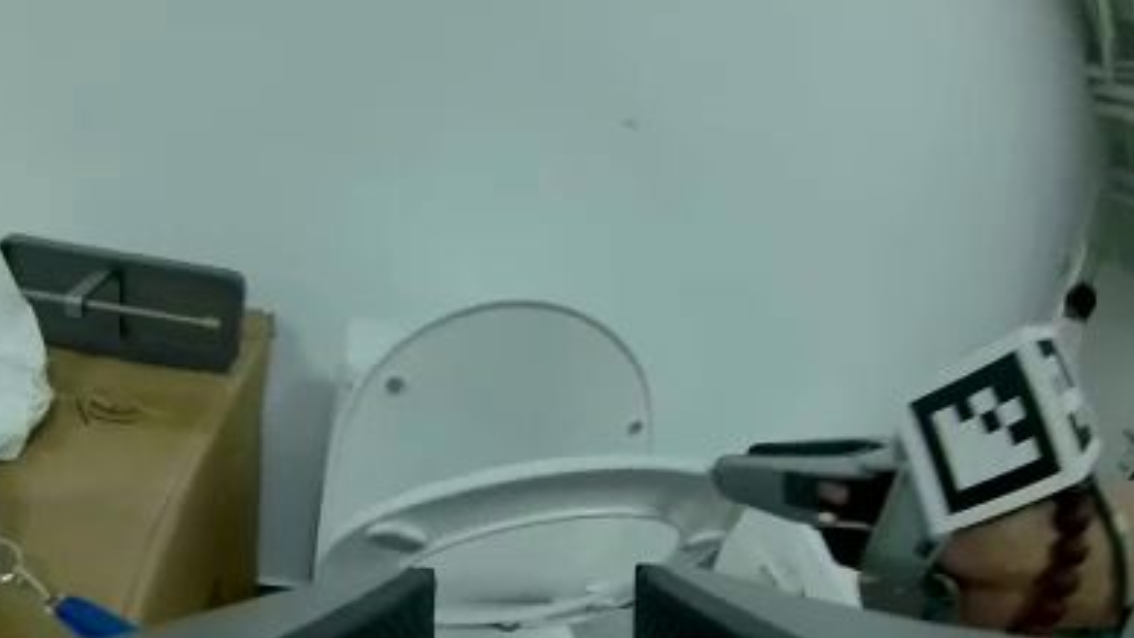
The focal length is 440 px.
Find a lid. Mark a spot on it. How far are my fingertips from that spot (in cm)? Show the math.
Where the fingertips would meet: at (564, 562), depth ≈ 11.0 cm
Lid: at (497, 383), depth ≈ 43.2 cm
Forward = object depth - fingertip depth = 43.2 - 11.0 = 32.2 cm
Right of the fingertips ≈ -4.5 cm
Down from the fingertips ≈ -3.1 cm
Total distance = √(forward² + right² + down²) = √(32.2² + (-4.5)² + (-3.1)²) = 32.7 cm
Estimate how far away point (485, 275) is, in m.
0.61
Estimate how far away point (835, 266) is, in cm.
81.2
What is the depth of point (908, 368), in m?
1.10
